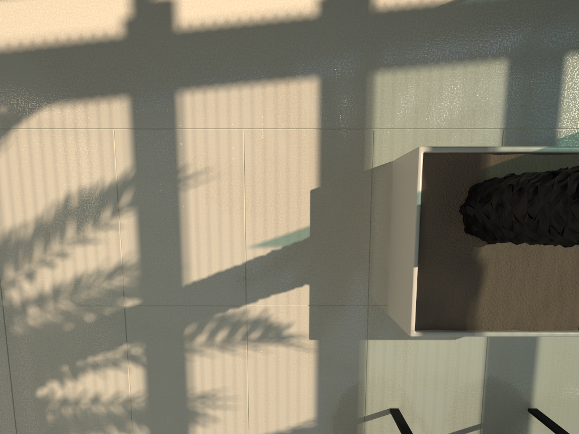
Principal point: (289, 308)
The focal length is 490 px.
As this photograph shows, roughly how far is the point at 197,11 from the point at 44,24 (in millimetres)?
932

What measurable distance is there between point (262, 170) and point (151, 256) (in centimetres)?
92

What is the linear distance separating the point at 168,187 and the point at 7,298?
1330 millimetres

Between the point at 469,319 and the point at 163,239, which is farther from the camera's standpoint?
the point at 163,239

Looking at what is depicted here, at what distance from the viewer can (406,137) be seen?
10.3 feet

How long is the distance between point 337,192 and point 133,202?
133 centimetres

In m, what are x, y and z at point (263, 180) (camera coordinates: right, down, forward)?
(-0.17, -0.82, 3.17)

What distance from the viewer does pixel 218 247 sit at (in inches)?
128

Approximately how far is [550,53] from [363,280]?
70.4 inches

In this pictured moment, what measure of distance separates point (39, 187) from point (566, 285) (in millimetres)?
3225

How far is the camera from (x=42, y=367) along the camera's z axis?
3401 mm

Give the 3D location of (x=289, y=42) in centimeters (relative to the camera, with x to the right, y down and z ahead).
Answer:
(0, -163, 302)

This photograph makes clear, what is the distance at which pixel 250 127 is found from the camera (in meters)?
3.11

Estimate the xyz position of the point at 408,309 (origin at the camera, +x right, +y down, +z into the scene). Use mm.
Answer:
(658, 4, 2727)

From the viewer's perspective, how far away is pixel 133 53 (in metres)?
3.03

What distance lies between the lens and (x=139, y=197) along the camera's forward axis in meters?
3.19

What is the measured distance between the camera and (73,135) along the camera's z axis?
3120 mm

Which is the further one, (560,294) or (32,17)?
(32,17)

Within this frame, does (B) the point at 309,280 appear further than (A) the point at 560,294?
Yes

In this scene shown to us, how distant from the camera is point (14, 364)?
3396mm

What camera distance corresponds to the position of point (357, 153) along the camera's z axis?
3.14 meters
